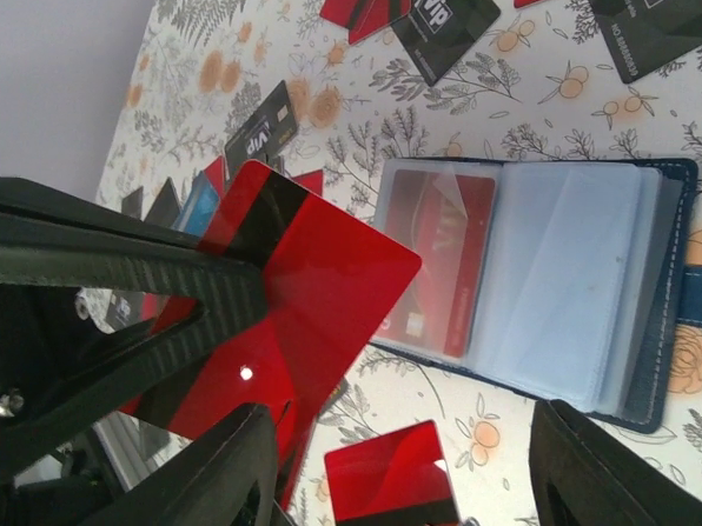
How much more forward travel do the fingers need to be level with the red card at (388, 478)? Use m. 0.113
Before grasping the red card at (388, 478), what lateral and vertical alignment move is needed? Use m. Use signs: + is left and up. (0.011, -0.149)
